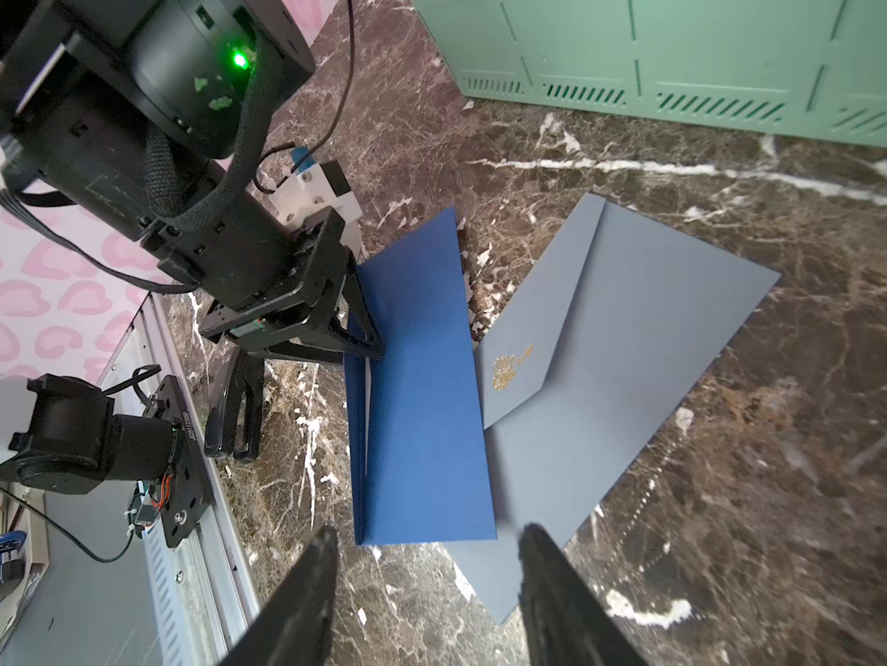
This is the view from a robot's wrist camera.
Prompt: Does hugging the right side of the frame give less or more clearance from the grey envelope than hugging the left side?
Response: Less

Prompt: If this photo were mirrored left to right, would the grey envelope end up on the right half?
Response: No

